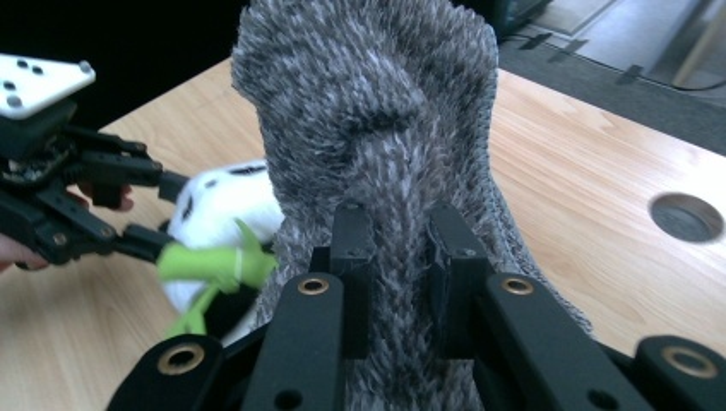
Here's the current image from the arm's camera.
The estimated depth of the spot at pixel <641, 158> from the camera is 34 centimeters.
The range from the camera to the spot at pixel <437, 19> is 10 centimeters.
The camera sees the spot at pixel <141, 286> at a depth of 32 centimeters.
The distance of the spot at pixel <519, 206> from the spot at pixel <119, 382> is about 35 centimeters.
The camera sees the spot at pixel <637, 45> at a depth of 144 centimeters.
As for the spot at pixel <119, 382> and the spot at pixel <297, 303>, the farther away is the spot at pixel <119, 382>.
